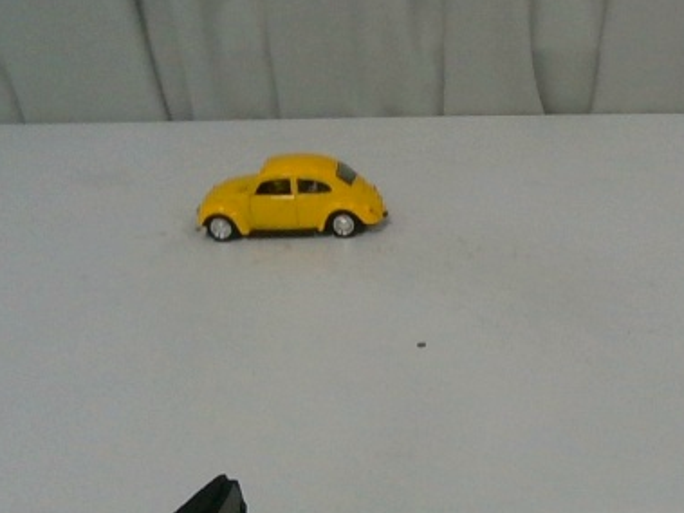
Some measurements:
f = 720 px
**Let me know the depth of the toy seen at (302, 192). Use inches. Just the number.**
18.9

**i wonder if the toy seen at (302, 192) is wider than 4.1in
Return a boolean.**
false

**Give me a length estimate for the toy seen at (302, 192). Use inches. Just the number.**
4.8

